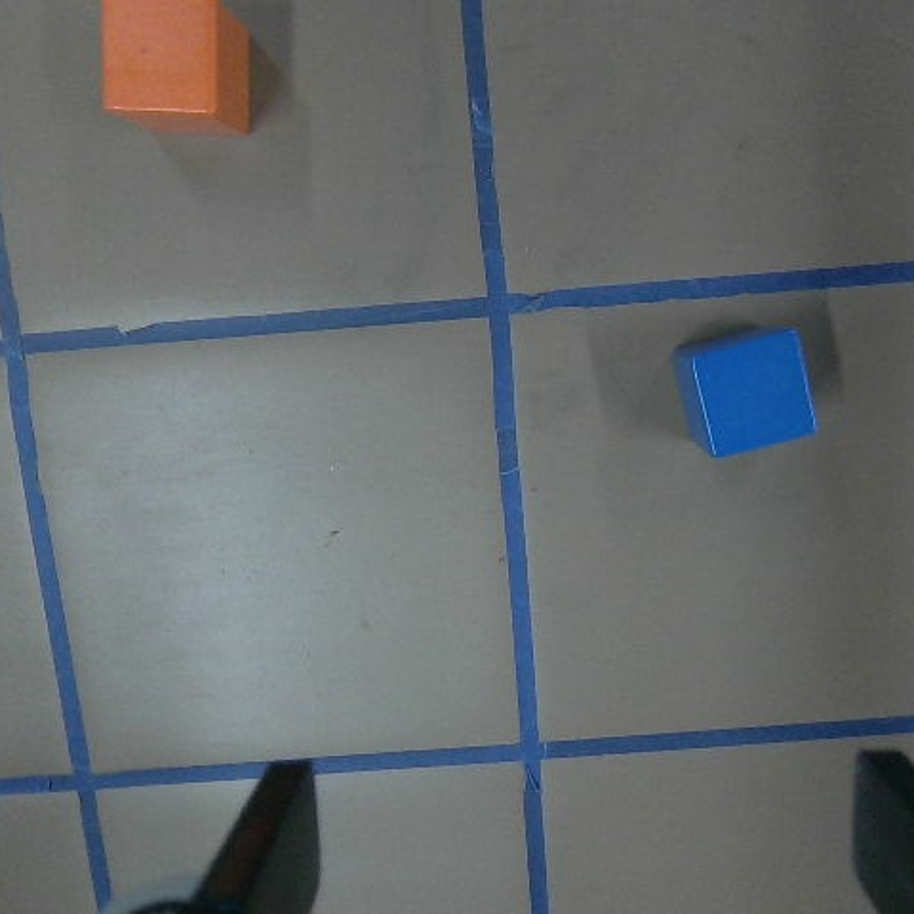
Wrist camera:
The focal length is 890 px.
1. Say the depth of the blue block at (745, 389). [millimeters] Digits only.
396
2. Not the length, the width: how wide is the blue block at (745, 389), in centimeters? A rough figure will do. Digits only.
6
